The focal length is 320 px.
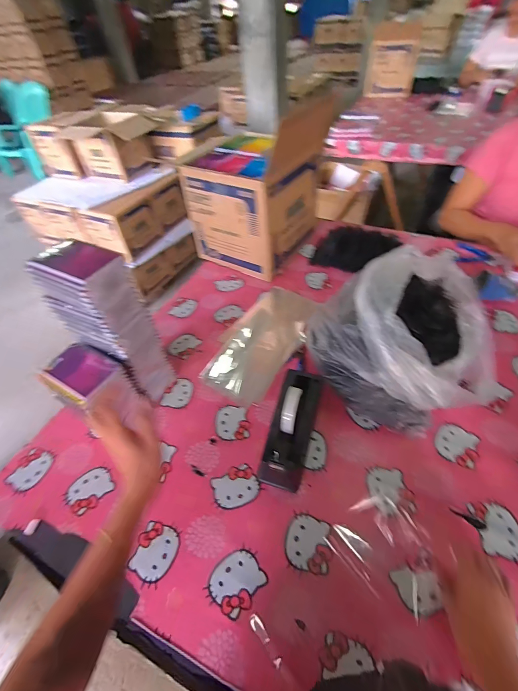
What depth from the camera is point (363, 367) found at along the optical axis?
1.983ft

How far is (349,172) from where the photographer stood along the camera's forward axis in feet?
8.395

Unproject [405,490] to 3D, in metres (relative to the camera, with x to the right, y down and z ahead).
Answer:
(0.260, 0.256, 0.568)

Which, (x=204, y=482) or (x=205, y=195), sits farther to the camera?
(x=205, y=195)

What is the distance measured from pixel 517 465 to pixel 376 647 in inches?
15.62

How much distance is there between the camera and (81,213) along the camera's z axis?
1.998 meters

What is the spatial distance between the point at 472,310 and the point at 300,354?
1.242 feet

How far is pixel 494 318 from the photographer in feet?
2.739

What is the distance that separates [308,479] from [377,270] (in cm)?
44.0

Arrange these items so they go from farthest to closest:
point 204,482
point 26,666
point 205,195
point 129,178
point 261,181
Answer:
point 129,178 → point 205,195 → point 261,181 → point 204,482 → point 26,666

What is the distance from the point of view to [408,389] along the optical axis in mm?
587

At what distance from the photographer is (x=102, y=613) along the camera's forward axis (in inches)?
14.60

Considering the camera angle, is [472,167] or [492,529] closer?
[492,529]

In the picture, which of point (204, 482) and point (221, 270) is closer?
point (204, 482)

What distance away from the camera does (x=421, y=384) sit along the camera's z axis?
586 mm

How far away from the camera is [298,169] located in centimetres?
90.2

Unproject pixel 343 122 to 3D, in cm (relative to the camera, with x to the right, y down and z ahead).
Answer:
(56.1, -147.6, 212.6)

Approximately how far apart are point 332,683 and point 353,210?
241.9 centimetres

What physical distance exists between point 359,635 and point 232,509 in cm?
25.5

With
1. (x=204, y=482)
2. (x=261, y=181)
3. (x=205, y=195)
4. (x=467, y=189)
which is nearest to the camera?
(x=204, y=482)

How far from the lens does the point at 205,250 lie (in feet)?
3.516

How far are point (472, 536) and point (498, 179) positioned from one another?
42.98 inches

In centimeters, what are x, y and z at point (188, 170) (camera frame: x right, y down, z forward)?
(-20.0, -49.4, 90.9)
